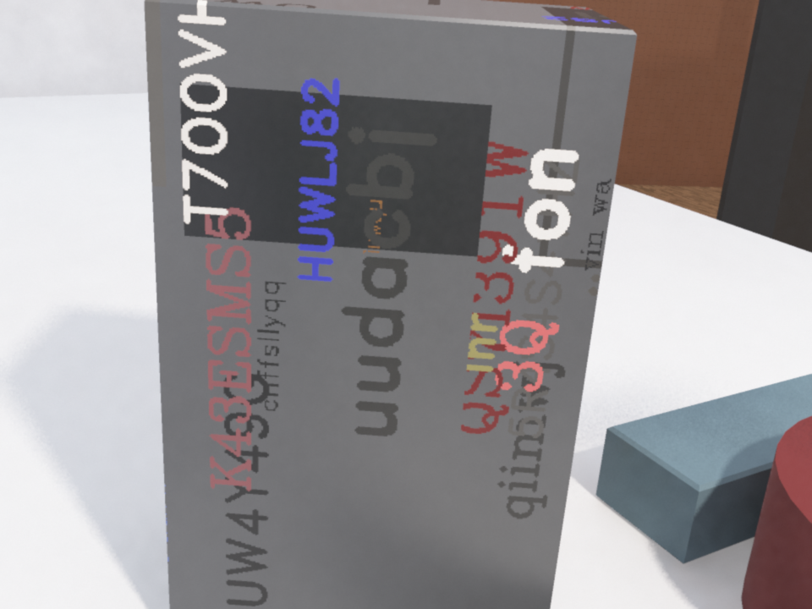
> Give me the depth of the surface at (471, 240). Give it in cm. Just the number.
19.9
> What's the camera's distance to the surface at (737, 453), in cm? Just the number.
29.8
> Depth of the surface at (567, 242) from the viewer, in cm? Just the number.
19.8
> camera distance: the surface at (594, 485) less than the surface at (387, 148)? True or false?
False
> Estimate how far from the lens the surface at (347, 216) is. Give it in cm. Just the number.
19.8
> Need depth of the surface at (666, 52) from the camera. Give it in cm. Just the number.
351.0
